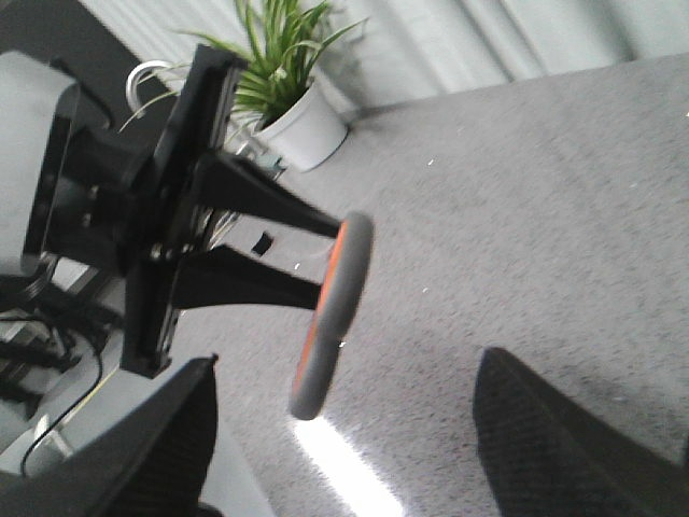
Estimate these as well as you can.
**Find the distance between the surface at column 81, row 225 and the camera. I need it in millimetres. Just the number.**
236

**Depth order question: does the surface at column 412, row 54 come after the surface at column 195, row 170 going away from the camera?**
Yep.

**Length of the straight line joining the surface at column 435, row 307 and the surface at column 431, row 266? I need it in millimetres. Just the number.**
67

